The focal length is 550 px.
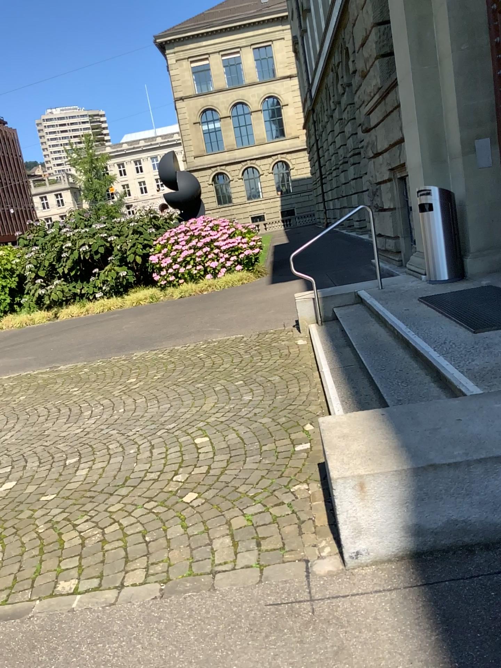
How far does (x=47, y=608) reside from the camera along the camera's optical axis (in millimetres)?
2393

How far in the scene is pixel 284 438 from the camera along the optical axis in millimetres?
3676

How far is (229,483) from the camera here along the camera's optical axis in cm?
320

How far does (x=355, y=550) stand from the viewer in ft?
7.45

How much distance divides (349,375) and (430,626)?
249cm

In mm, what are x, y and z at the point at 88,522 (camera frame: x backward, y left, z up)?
(-3016, 876, -1065)

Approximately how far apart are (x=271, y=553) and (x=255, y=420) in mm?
1684

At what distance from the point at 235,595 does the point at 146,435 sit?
2.15m

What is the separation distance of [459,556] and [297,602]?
0.67 metres

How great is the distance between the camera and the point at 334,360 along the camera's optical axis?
4.83 metres

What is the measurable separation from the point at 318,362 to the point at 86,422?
2.08 meters

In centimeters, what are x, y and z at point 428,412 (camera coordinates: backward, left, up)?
(-259, -84, -40)

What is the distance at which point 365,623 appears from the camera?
1950 mm

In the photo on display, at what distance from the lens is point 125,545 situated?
2.74 meters

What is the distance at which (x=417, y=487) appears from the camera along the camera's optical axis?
223cm

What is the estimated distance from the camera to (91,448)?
4.10 metres

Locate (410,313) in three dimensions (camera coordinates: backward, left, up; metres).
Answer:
(-4.79, -1.39, 0.12)

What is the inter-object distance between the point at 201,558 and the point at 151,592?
27 centimetres
